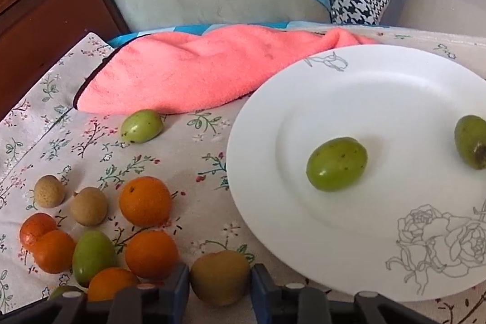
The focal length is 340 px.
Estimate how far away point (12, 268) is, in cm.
24.0
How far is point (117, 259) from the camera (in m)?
0.207
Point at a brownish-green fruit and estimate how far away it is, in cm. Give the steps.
Position in the image: (220, 278)
Endpoints: (215, 252), (227, 306)
Size in pixels = sqrt((227 - 215)**2 + (306 - 252)**2) = 55 px
Real size ~ 2.3 cm
Distance from the camera = focal length * real size / size in pixels = 340 * 2.3 / 55 = 14.2 cm
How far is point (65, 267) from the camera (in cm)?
21.2
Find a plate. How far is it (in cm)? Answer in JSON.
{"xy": [426, 92], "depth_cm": 20.5}
